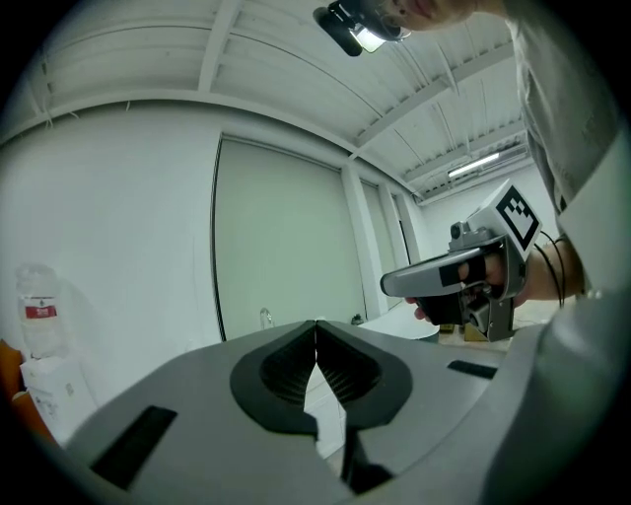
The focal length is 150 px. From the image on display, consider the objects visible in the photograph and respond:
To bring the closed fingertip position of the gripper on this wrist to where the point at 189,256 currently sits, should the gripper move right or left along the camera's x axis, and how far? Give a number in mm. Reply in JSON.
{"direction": "left", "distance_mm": 709}

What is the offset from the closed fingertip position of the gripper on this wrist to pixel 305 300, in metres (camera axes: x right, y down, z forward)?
(-0.092, 0.364, 1.113)

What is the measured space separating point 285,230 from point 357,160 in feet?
5.447

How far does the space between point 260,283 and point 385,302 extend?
1.443 m

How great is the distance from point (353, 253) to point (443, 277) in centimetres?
165.3

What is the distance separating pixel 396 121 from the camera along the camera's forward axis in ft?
4.203

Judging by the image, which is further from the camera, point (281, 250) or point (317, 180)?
point (317, 180)

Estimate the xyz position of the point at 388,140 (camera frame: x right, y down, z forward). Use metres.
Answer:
(1.093, -1.642, 1.769)

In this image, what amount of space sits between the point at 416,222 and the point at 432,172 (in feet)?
3.815

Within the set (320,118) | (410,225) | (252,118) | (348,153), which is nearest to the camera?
(252,118)

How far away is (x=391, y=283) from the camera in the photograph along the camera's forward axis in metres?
0.142

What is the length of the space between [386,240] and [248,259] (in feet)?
6.881

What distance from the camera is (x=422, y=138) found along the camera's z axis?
5.552 ft

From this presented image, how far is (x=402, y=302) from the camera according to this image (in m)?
2.073

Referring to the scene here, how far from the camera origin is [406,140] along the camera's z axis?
1763 mm

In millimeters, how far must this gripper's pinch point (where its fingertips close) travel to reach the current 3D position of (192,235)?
953

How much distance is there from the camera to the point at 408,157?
2.158 meters

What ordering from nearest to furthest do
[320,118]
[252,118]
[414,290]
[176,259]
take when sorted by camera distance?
[414,290] → [176,259] → [252,118] → [320,118]

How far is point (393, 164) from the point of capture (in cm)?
233.3

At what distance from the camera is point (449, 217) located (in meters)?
3.117

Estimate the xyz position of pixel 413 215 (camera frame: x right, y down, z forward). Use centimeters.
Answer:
(225.6, -82.0, 299.8)

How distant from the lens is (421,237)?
3028 mm

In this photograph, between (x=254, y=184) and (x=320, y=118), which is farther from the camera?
(x=320, y=118)

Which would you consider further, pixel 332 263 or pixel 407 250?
pixel 407 250

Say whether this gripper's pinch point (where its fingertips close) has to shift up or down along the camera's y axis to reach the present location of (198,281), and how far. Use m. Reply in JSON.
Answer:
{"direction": "down", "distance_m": 0.115}

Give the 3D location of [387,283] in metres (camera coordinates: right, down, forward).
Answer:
(0.076, 0.034, 0.145)

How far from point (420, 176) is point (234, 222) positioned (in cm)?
335.3
